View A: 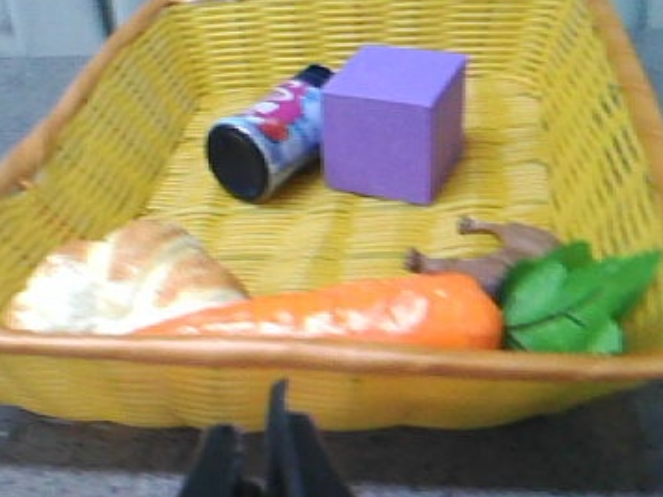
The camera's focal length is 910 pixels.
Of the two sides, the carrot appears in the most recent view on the right.
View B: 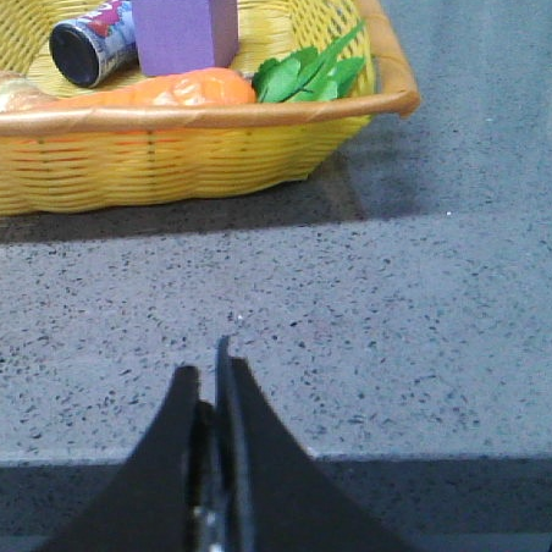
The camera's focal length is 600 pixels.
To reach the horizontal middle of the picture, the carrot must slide right.
